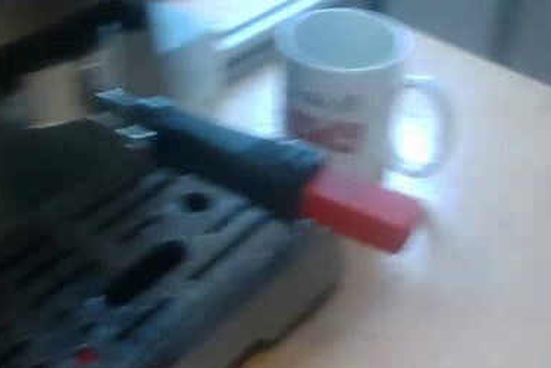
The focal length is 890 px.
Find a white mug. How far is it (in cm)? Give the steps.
Location: (344, 53)
Opposite edges: (286, 100), (441, 86)
Apparent size = √((441 - 286)² + (100 - 86)²) = 156 px
True size ≈ 10.0 cm
Distance from the camera = focal length · true size / apparent size = 890 · 10.0 / 156 = 57.1 cm
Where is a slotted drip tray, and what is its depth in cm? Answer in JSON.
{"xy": [143, 281], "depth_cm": 44.7}
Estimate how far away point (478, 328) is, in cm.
51.6
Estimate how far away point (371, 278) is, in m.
0.540
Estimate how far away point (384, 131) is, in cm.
58.5
